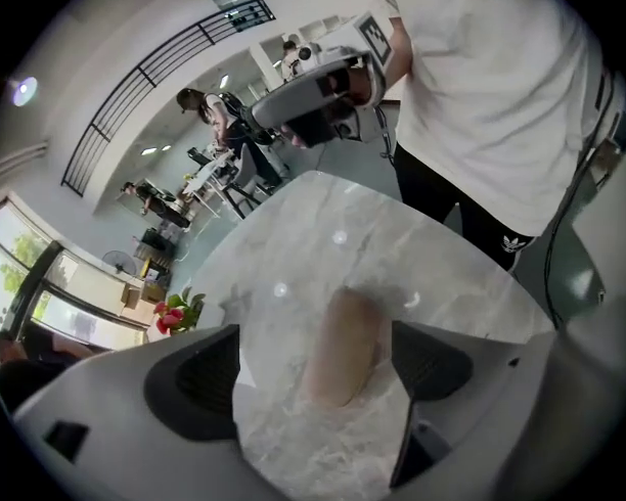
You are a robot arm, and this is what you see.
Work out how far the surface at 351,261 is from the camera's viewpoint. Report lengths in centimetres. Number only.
26.0

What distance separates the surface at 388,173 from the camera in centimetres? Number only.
148.6

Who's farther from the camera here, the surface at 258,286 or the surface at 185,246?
surface at 185,246

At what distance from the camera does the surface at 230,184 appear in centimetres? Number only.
116.9

